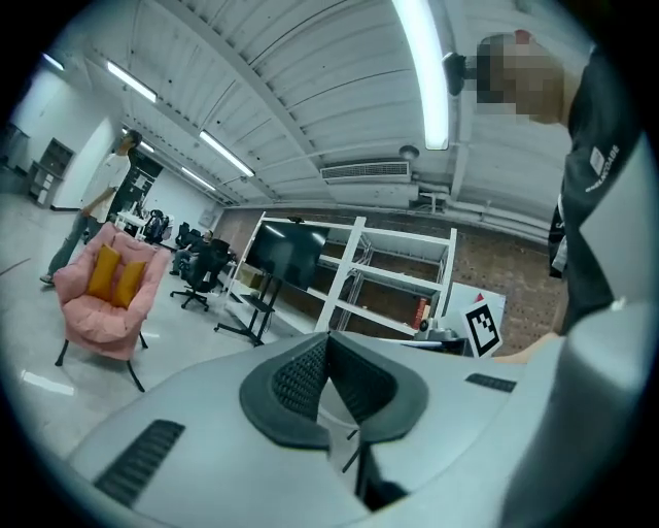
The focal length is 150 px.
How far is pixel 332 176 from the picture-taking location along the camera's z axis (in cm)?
208.3

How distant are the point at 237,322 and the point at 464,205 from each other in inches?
140.47

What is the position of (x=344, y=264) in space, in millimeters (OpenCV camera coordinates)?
(169, 68, 1585)

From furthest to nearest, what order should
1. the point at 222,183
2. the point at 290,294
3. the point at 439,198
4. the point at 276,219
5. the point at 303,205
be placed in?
the point at 222,183
the point at 303,205
the point at 290,294
the point at 276,219
the point at 439,198

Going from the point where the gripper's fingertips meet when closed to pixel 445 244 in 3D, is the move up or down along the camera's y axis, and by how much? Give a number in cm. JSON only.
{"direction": "up", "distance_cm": 16.9}

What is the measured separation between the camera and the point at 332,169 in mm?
2021

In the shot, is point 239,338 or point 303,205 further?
point 303,205

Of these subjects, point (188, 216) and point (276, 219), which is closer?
point (276, 219)

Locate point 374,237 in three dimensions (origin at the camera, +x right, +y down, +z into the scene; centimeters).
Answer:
(52.5, -23.0, 170.7)

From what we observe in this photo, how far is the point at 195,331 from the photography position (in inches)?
54.07

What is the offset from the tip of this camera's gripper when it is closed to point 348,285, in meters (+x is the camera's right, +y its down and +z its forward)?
(0.277, 0.326, 2.009)

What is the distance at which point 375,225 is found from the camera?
2325 millimetres

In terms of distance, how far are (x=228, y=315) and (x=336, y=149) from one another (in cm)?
298.4

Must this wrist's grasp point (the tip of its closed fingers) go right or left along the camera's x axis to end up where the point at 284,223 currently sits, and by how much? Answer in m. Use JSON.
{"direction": "left", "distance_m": 0.580}

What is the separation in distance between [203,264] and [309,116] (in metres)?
2.426

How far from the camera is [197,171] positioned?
332.9 centimetres

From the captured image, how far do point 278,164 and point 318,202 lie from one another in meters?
1.030

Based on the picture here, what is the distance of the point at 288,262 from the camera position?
1699 millimetres

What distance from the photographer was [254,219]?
411.1cm

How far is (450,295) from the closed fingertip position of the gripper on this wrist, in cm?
141.8

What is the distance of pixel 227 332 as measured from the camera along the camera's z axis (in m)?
1.743

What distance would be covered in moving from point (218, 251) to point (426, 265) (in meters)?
2.829

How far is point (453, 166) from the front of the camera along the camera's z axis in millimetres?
1382

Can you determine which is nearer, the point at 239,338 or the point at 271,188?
the point at 239,338

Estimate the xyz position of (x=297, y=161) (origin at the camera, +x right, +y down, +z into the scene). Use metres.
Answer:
(-0.525, -1.637, 2.349)

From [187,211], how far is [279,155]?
4.275 m

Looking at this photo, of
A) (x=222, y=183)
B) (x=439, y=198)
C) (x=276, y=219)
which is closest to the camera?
(x=439, y=198)
